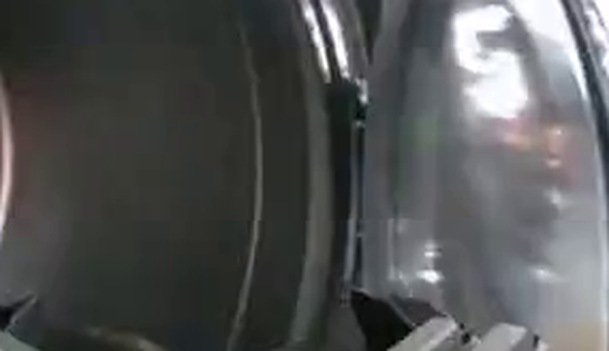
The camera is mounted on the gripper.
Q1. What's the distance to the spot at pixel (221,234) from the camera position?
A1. The spot at pixel (221,234) sits about 0.812 m away.

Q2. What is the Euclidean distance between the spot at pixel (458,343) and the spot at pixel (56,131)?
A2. Around 0.852 m.

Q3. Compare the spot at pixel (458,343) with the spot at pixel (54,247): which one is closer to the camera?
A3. The spot at pixel (458,343) is closer.

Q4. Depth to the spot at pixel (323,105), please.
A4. The depth is 0.620 m.

